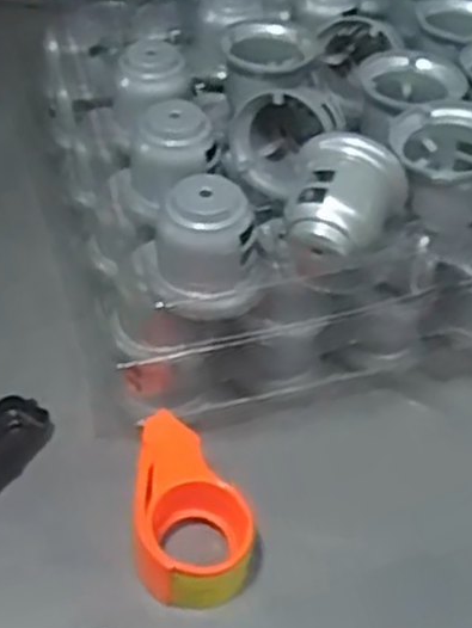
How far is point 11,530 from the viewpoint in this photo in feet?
2.361

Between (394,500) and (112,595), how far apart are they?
0.243 metres

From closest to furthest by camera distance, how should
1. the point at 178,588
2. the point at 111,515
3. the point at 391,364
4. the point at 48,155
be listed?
the point at 178,588 < the point at 111,515 < the point at 391,364 < the point at 48,155

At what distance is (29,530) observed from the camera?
0.719 meters

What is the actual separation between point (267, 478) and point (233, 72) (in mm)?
369

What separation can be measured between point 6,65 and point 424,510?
2.644 ft

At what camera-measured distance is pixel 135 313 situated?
2.345ft

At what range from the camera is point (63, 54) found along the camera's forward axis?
0.971m

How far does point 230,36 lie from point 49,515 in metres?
0.468

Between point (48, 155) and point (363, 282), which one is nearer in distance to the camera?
point (363, 282)

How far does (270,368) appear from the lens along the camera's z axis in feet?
2.508

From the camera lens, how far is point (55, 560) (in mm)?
704

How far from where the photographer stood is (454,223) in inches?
27.80

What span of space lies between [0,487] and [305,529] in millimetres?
256

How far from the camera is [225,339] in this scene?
2.289 ft

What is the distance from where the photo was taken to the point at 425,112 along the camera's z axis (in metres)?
0.696

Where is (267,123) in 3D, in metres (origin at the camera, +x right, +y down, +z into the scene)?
(0.027, -0.169, 0.759)

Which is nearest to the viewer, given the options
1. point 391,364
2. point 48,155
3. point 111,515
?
point 111,515

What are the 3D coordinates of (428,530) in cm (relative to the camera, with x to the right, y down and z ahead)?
(15.6, 17.5, 72.8)

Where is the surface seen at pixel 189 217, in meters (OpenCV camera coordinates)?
(-0.034, -0.070, 0.622)

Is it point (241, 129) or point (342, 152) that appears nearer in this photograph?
point (342, 152)

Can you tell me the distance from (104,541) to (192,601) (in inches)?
3.68

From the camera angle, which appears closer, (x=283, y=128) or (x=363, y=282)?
(x=363, y=282)
